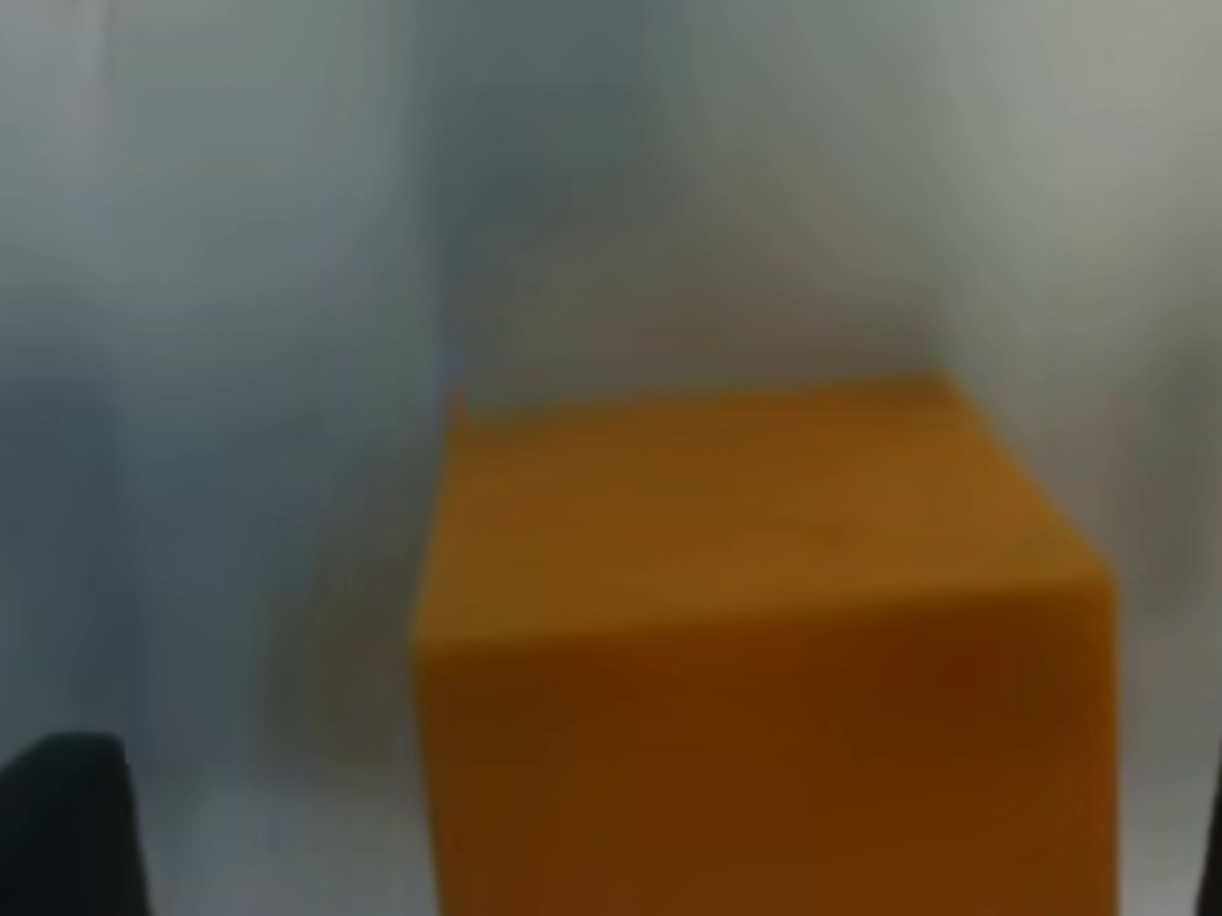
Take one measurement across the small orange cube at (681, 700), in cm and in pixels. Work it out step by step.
Physical size ≈ 4.1 cm
Endpoints: (416, 700), (1116, 700)
Size in the image = 1116 − 416 = 700 px
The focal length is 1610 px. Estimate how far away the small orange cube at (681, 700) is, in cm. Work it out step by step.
Depth = focal length × physical size / size in the image = 1610 × 4.1 / 700 = 9.4 cm
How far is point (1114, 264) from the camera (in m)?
0.129
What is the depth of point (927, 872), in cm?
9.7
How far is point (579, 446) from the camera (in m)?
0.125
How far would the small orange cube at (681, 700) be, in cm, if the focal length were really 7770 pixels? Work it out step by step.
Depth = focal length × physical size / size in the image = 7770 × 4.1 / 700 = 45.5 cm
